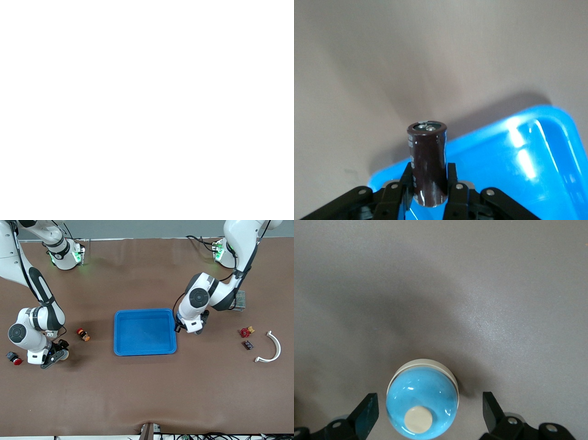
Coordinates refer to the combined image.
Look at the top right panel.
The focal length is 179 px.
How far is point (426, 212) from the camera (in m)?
0.267
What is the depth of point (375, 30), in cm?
20.8
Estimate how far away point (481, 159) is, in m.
0.233
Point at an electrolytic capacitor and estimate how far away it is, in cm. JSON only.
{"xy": [427, 162], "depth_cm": 12.4}
